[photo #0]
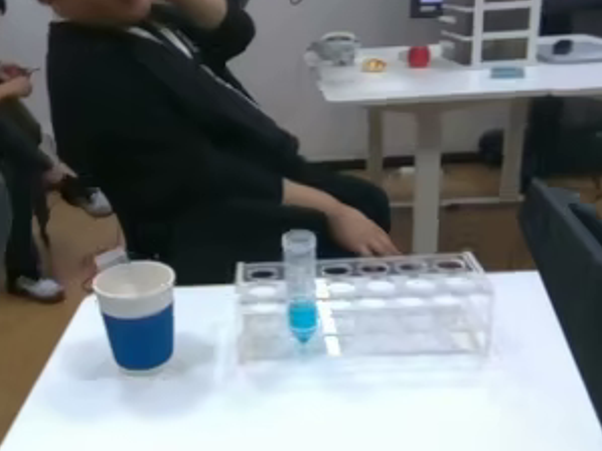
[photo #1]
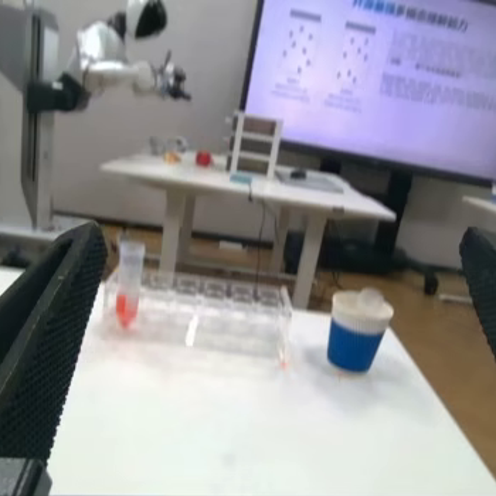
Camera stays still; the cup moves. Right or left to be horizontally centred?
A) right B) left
B

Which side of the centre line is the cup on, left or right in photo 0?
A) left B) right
A

